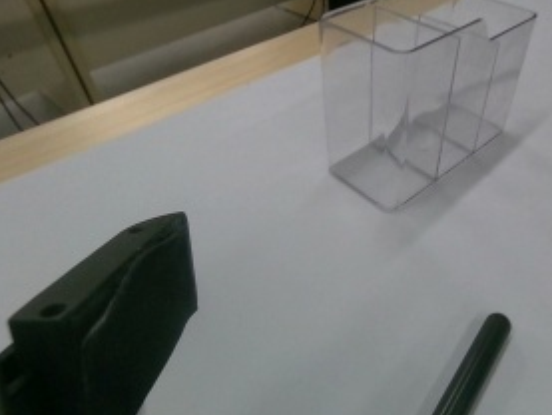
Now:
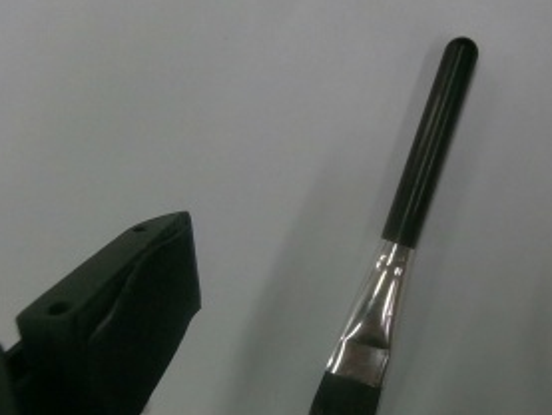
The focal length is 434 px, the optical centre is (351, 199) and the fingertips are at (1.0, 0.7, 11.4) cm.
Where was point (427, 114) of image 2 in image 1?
[465, 363]
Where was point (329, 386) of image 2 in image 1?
out of view
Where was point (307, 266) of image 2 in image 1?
out of view
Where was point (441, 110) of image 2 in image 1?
[477, 361]
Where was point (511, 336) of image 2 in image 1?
out of view
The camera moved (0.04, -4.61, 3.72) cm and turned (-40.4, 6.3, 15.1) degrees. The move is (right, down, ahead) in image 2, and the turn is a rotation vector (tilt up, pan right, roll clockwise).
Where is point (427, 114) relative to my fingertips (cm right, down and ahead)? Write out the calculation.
Match in image 1: (465, 363)
Lens distortion: small
With the camera's turn undone = (465, 363) rotated by (40.4, -6.3, -15.1) degrees = (412, 17)
Disparity in y = 17 - 114 = -97 px
Pixels from centre = 17 - 199 = -182 px
Depth = (focal length * move down - pixels from centre * move ahead) / disparity = (434 * (-4.61) - (-182) * 3.72) / (-97) = (-2000.74 - (-677.04)) / (-97) = -1323.7 / (-97) = 13.6 cm
Right of the camera = (x - centre x) * depth / focal length = (427 - 351) * 13.6 / 434 = 2.4 cm
Down from the camera = (y - centre y) * depth / focal length = (114 - 199) * 13.6 / 434 = -2.7 cm
From the fingertips = (right, down, depth) - fingertips = (2.4, -2.7, 13.6) - (1.0, 0.7, 11.4) = (1.4, -3.4, 2.2) cm
Is that point where the fingertips would close? no
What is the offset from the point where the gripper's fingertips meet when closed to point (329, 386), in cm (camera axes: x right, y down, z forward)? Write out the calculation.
Match in image 1: out of view, so can't triangulate
Estimated depth ≈ 13.5 cm
Right of the camera = (x - centre x) * depth / focal length = (329 - 351) * 13.5 / 434 = -0.7 cm
Down from the camera = (y - centre y) * depth / focal length = (386 - 199) * 13.5 / 434 = 5.8 cm
From the fingertips = (right, down, depth) - fingertips = (-0.7, 5.8, 13.5) - (1.0, 0.7, 11.4) = (-1.7, 5.1, 2.1) cm
Is that point where the fingertips would close? no
